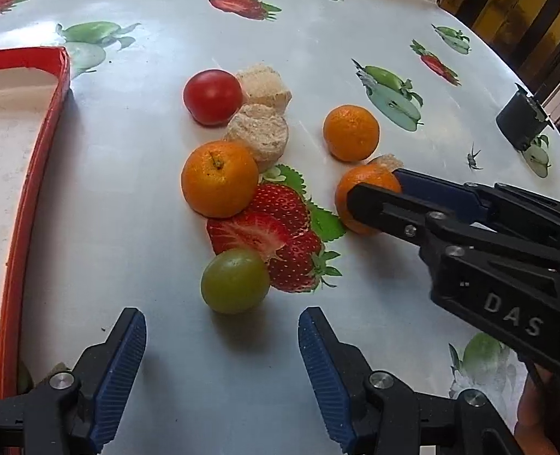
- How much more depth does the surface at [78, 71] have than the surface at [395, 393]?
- 105 mm
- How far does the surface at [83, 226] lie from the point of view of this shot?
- 135 mm
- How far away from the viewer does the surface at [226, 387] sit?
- 124 mm
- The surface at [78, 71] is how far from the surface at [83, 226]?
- 124 mm
